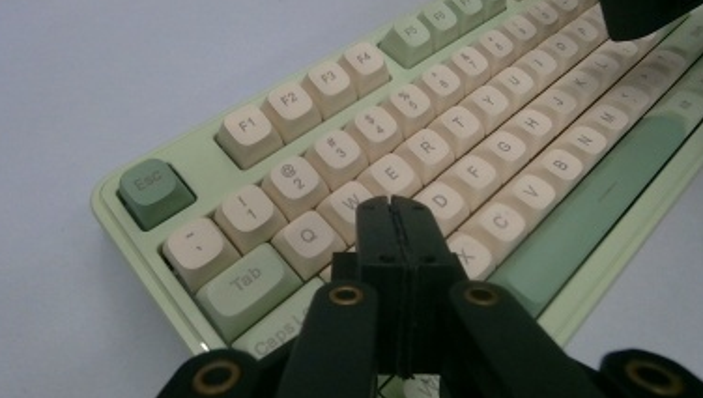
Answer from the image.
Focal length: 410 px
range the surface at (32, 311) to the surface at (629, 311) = 0.219 m.
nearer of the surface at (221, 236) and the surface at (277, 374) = The surface at (277, 374).
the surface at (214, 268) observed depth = 0.120 m.
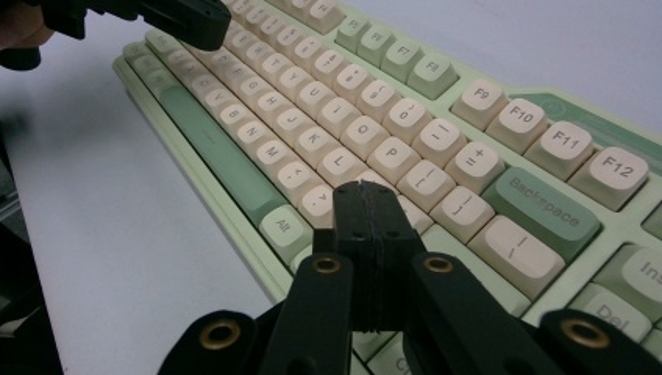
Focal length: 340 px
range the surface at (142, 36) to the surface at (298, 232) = 0.273 m.
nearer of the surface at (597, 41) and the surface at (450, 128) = The surface at (450, 128).
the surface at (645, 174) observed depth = 0.118 m.
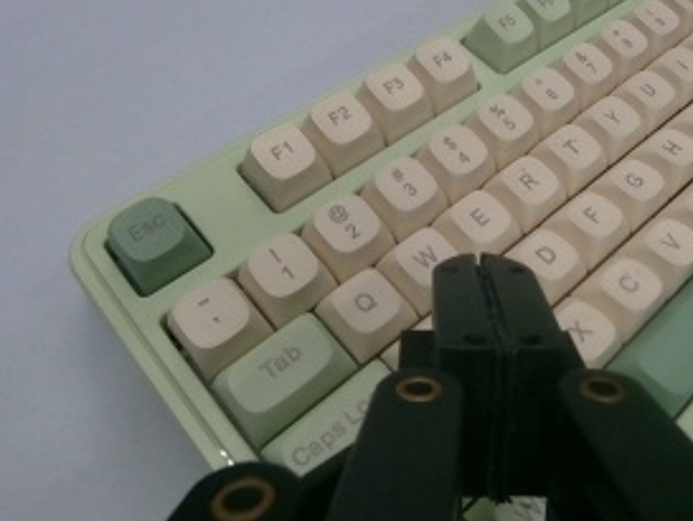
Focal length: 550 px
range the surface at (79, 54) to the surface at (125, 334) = 0.151 m.
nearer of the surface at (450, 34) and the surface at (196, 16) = The surface at (450, 34).
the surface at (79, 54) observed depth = 0.234 m.
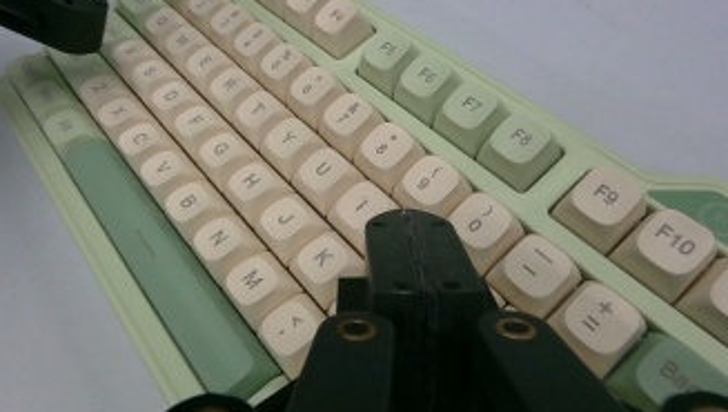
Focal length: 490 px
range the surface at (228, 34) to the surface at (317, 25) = 0.038 m.
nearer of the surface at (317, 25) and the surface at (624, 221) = The surface at (624, 221).
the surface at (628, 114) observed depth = 0.185 m.
